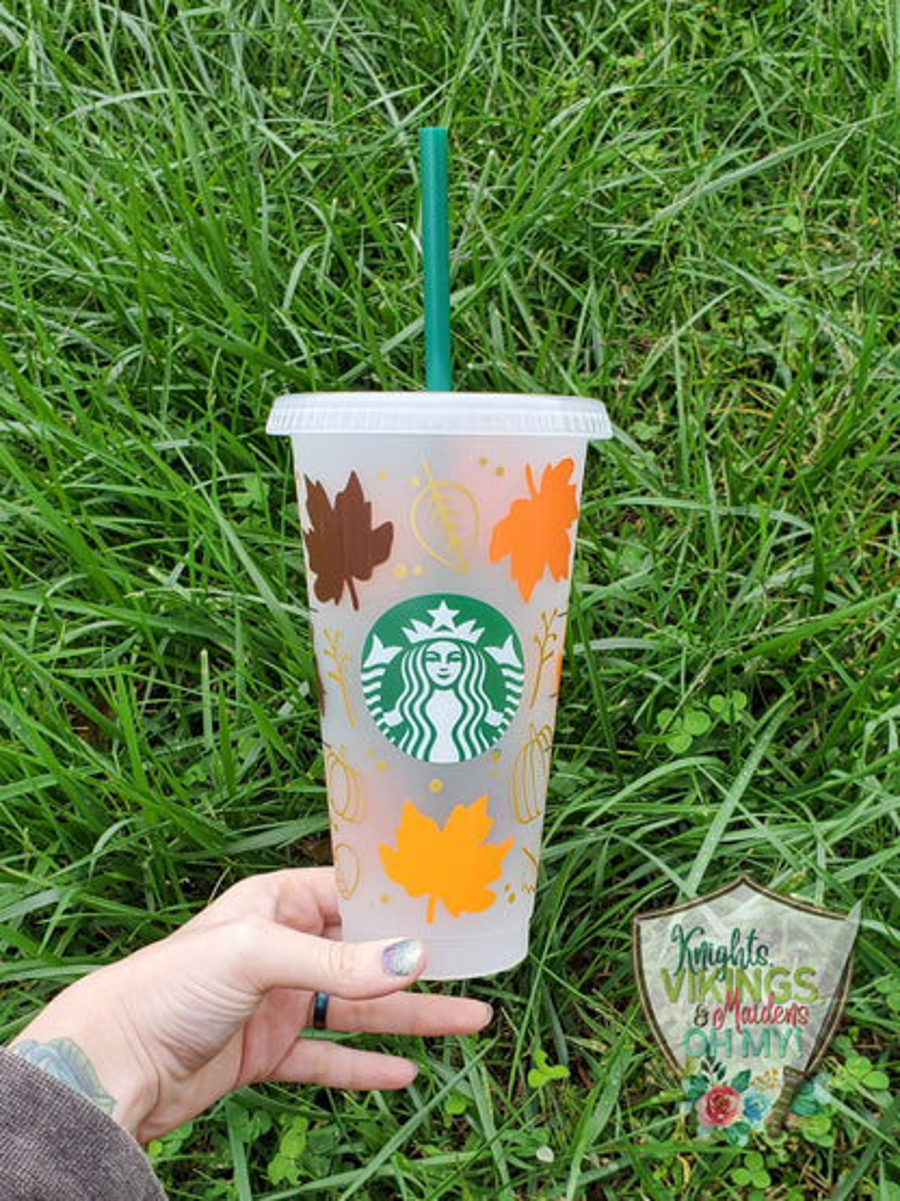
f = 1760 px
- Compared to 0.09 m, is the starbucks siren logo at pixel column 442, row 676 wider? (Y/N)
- N
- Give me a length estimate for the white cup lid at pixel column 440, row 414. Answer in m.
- 0.099 m
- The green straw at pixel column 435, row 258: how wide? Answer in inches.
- 0.3 in
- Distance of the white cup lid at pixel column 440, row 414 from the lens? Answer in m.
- 0.513 m
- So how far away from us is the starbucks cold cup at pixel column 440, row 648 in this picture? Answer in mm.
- 524 mm
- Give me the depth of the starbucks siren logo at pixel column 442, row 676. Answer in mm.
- 524 mm
